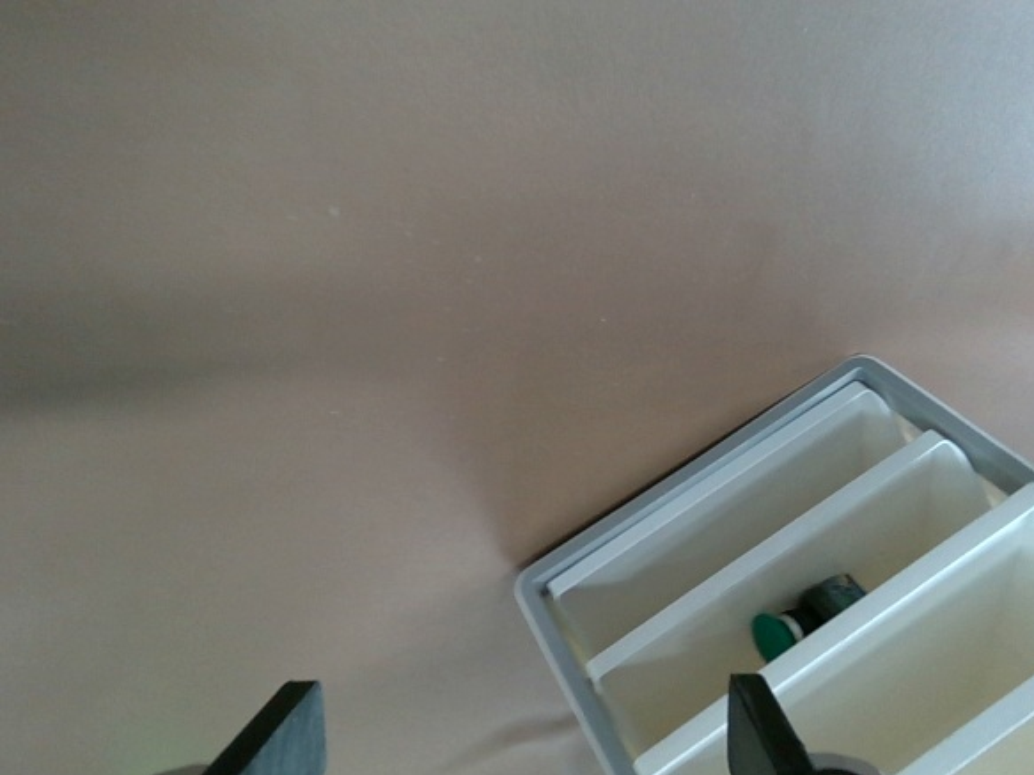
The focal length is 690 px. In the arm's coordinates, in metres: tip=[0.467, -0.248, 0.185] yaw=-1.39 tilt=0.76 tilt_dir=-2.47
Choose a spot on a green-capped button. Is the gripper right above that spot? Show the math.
Green-capped button: at (774, 634)
Spot straight below the gripper: (359, 298)
Offset right in the picture: about 0.188 m
Offset up in the picture: about -0.238 m
Picture right, in the arm's axes = (cos(yaw), sin(yaw)) = (cos(-1.39), sin(-1.39)) = (0.180, -0.984)
Picture up, in the arm's axes = (-sin(yaw), cos(yaw)) = (0.984, 0.180)
Move = offset right * picture right + offset up * picture up = 0.188 * (0.180, -0.984) + (-0.238) * (0.984, 0.180) = (-0.200, -0.228) m
Goal = tip + move = (0.467, -0.248) + (-0.200, -0.228) = (0.267, -0.476) m
Distance to move = sqrt((-0.200)^2 + (-0.228)^2) = 0.303 m
Lined up (within 0.02 m)? 0.303 >= 0.02, so no
